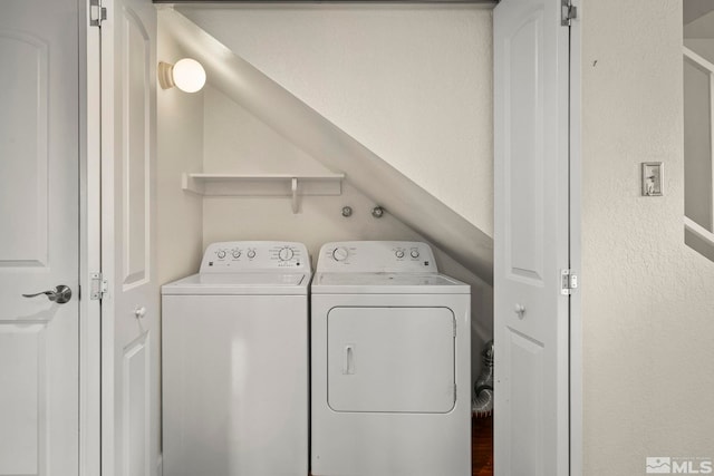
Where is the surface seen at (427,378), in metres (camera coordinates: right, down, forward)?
(0.32, 0.64, 1.78)

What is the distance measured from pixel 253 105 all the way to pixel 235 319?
125 cm

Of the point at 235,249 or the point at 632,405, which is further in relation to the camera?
the point at 235,249

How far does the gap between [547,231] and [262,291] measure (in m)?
1.19

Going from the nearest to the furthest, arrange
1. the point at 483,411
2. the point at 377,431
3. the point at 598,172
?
the point at 598,172 → the point at 377,431 → the point at 483,411

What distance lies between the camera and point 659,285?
1304mm

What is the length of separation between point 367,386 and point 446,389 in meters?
0.36

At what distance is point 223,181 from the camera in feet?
8.18

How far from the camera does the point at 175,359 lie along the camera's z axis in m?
1.77

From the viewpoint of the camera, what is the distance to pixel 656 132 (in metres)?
1.29

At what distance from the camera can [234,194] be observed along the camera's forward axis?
2.54 meters

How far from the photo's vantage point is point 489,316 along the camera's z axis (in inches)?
98.0

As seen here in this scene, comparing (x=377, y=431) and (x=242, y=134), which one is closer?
(x=377, y=431)

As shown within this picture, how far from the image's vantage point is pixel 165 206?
1888mm

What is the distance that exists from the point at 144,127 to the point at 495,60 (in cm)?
144

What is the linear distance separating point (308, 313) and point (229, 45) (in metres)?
1.22

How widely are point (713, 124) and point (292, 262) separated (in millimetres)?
2088

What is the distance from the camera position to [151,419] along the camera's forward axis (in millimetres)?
1643

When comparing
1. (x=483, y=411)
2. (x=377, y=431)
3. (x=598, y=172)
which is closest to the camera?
(x=598, y=172)

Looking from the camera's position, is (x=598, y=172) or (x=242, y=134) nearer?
(x=598, y=172)

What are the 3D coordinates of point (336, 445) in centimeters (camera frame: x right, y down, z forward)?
(-9, 95, 179)

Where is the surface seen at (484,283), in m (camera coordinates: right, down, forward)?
(0.82, 0.29, 2.51)

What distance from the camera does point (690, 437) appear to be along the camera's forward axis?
4.32 ft
